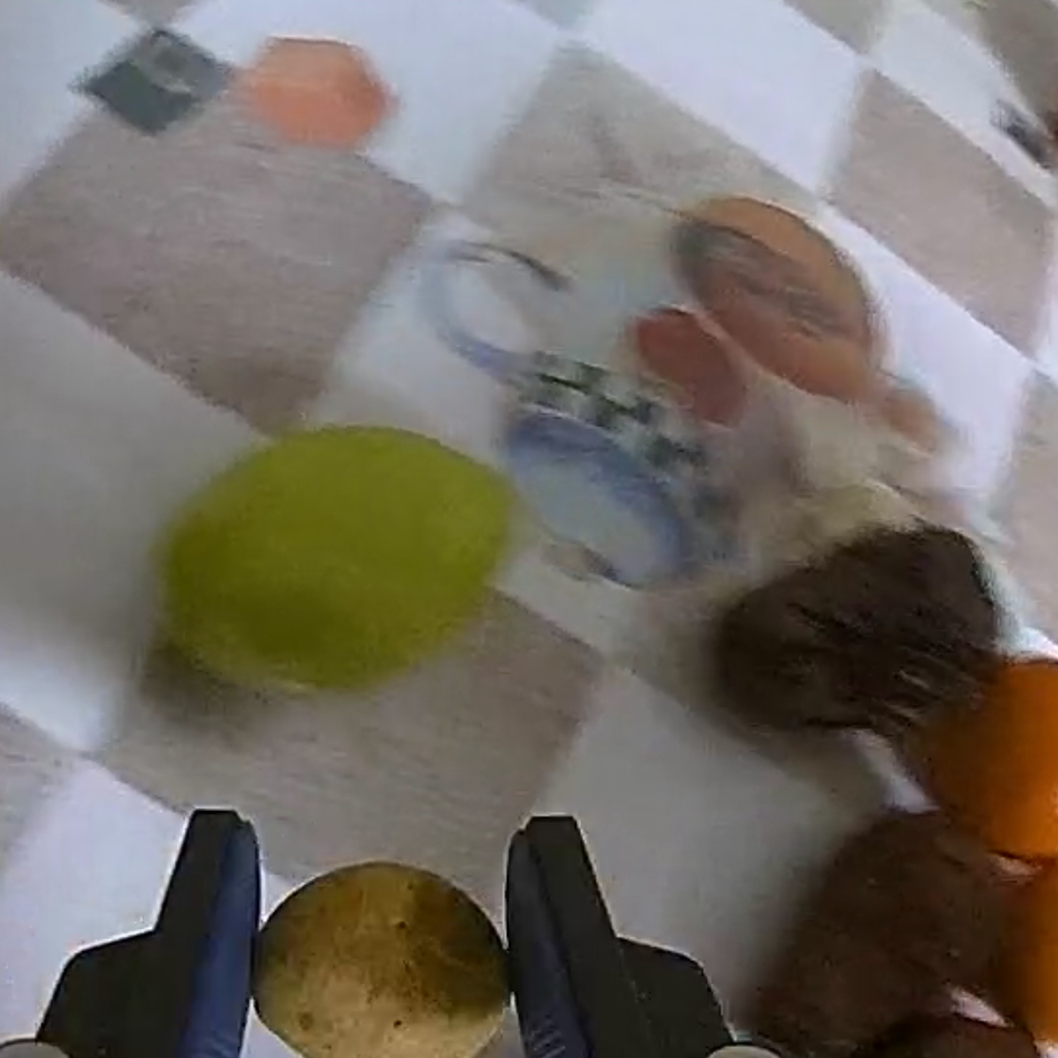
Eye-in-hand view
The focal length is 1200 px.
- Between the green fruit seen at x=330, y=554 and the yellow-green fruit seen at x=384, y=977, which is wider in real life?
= green fruit
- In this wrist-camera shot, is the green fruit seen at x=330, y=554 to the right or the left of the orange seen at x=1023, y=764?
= left
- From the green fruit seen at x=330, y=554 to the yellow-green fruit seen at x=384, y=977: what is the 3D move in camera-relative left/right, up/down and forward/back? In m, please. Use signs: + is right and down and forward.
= [0.007, 0.040, -0.047]
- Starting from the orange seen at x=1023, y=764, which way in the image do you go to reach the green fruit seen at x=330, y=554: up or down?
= up
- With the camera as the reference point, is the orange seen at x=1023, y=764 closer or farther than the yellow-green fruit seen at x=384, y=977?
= farther
